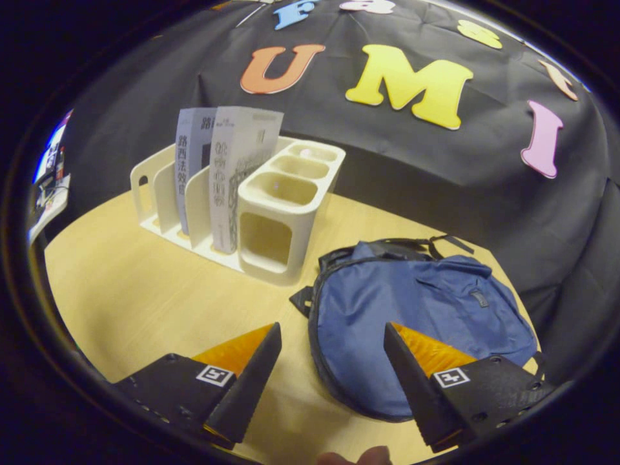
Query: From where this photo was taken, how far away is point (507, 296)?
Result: 276 mm from the camera.
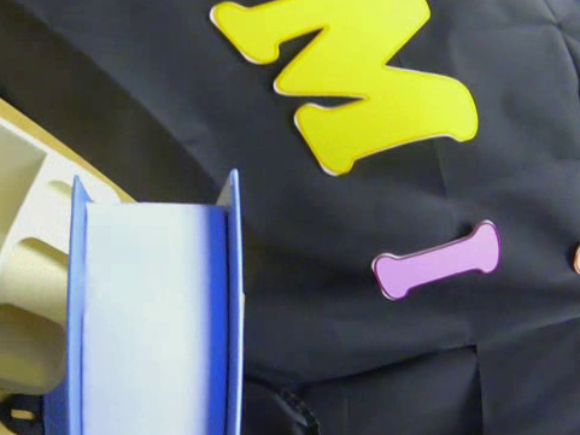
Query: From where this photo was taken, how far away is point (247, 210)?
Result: 700 mm from the camera.
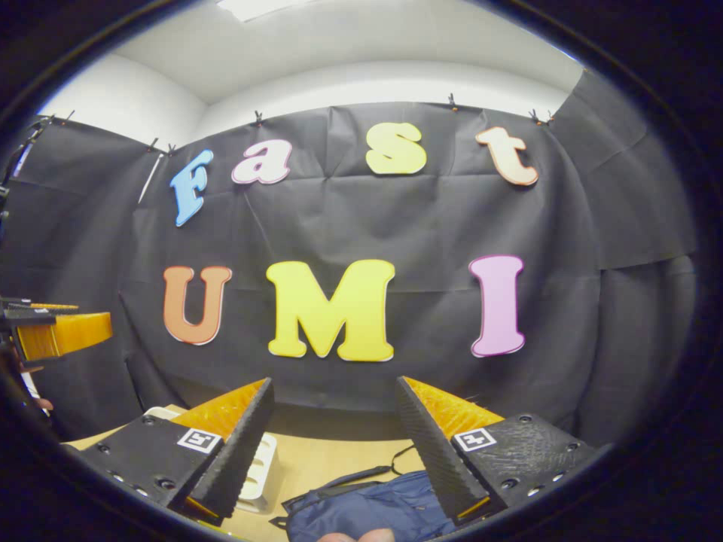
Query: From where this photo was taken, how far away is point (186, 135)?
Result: 983 mm from the camera.
